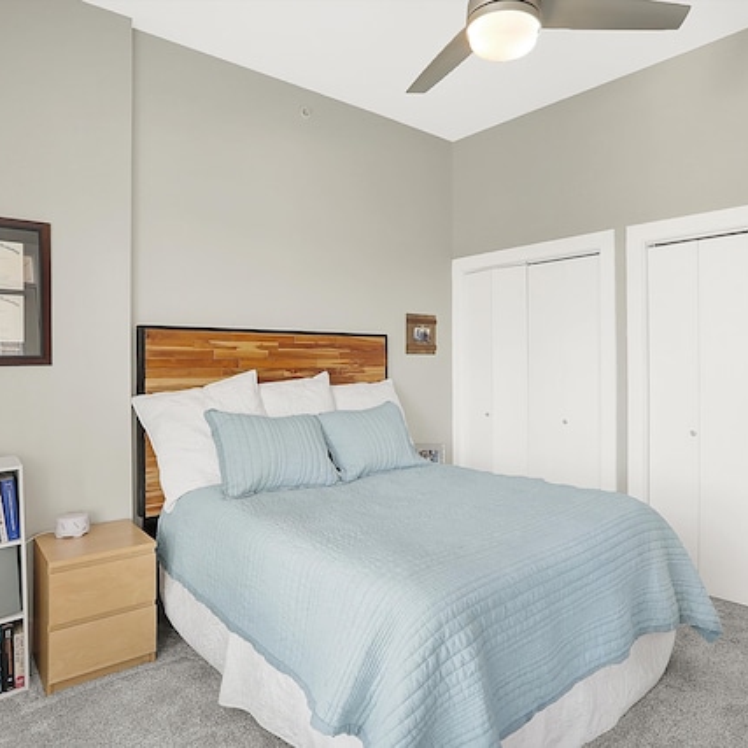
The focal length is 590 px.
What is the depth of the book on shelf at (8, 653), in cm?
224.4
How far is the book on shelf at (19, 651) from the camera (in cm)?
226.4
